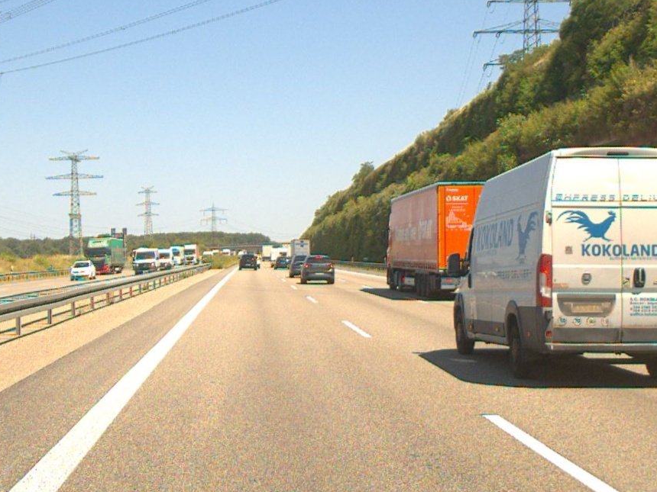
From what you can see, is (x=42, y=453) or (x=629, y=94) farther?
(x=629, y=94)

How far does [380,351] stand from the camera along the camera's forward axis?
20.4 metres

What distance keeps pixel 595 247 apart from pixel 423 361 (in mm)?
5521

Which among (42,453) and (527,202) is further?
(527,202)

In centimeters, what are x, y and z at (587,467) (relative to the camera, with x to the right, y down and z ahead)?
(189, 155, 913)

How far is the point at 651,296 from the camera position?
1351 cm

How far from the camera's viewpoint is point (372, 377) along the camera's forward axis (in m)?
15.9

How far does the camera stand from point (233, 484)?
8.29 meters

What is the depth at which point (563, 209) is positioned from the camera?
46.2ft

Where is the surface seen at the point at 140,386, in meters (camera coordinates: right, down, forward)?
(-2.22, 1.58, 14.46)

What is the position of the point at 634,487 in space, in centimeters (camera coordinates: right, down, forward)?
(204, 154, 835)

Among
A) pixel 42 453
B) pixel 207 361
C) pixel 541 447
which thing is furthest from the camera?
pixel 207 361

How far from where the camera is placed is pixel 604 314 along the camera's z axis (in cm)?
1354

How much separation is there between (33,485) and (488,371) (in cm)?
973

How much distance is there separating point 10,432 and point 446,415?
4255 mm

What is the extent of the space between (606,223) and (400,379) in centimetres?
351

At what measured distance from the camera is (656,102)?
2076 inches

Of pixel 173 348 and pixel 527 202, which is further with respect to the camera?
pixel 173 348

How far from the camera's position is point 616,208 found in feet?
44.4

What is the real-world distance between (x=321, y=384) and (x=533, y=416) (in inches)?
138

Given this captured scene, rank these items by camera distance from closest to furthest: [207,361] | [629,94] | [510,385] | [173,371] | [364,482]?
[364,482]
[510,385]
[173,371]
[207,361]
[629,94]

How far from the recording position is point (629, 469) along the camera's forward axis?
910 cm

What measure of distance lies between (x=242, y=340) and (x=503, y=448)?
41.9ft
